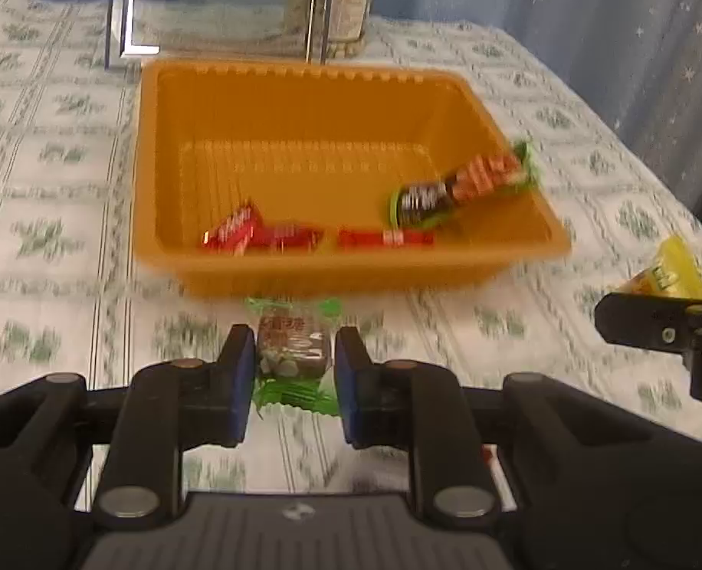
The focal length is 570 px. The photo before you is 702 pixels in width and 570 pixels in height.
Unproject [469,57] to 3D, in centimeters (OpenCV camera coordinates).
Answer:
(15.8, -28.9, 68.8)

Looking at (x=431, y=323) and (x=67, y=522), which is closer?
(x=67, y=522)

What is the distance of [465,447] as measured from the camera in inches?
3.07

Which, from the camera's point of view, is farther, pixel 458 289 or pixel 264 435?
pixel 458 289

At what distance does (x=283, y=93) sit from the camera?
1.426ft

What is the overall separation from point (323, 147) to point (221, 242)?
156 millimetres

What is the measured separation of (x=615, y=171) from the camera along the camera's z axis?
0.548 meters

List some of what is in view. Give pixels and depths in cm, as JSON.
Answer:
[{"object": "brown candy", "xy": [292, 345], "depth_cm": 15.5}]

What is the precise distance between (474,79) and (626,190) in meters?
0.231

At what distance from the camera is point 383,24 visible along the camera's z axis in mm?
715

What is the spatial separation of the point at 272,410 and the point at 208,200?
6.79 inches

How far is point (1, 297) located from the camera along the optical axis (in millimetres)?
307

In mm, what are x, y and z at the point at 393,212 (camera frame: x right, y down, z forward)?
(32, -53, 421)

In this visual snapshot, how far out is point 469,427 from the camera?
0.083 meters

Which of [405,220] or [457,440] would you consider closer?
[457,440]

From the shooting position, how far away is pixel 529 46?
945mm

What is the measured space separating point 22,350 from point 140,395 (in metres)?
0.253

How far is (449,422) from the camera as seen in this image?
0.279 feet
